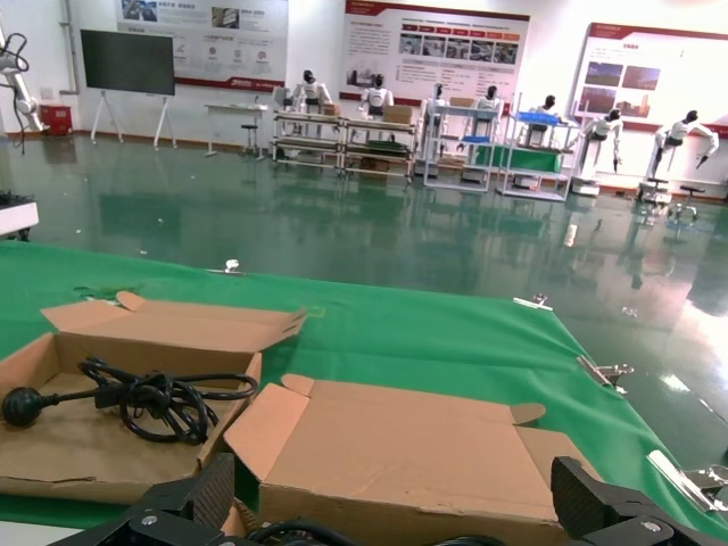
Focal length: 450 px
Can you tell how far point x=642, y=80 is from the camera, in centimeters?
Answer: It's 557.9 cm away.
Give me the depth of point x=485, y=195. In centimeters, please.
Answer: About 543.9 cm.
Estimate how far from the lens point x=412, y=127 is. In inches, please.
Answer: 209.3 in.
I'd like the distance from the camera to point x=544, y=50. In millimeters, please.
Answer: Estimated at 5643 mm.
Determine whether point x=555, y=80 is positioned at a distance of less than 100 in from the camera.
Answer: no
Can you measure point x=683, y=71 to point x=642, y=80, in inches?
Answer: That's roughly 17.7 in.
